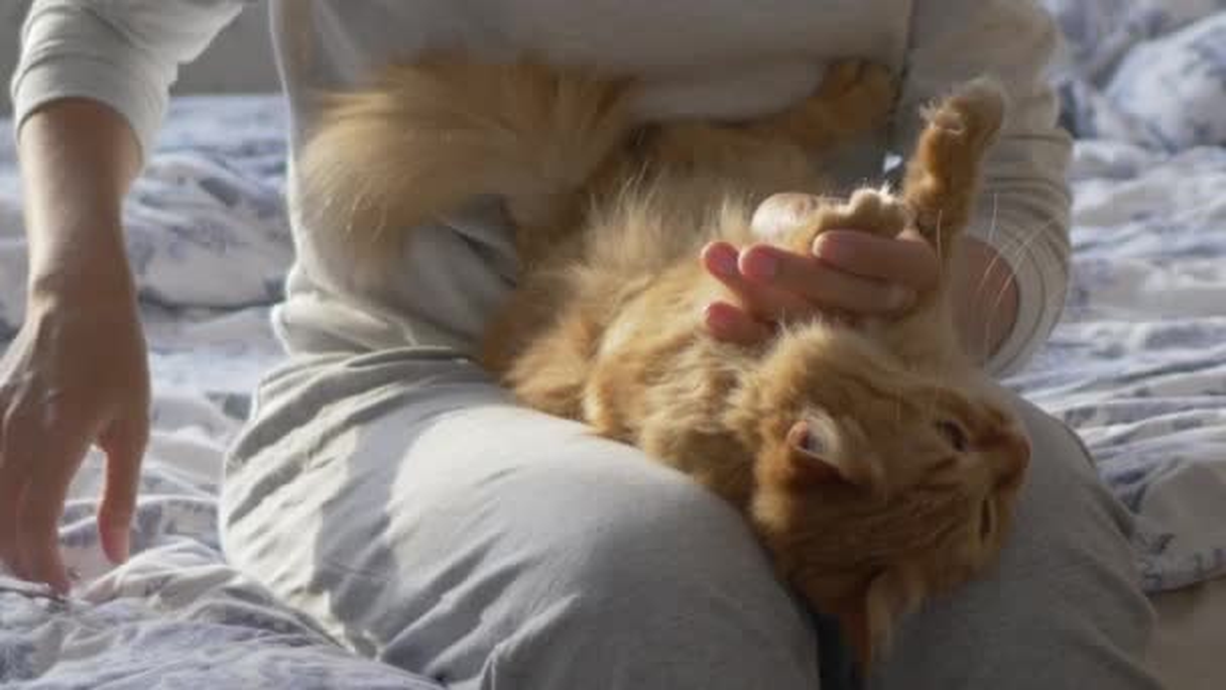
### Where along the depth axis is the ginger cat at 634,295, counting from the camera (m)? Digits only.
1.273

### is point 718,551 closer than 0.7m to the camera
No

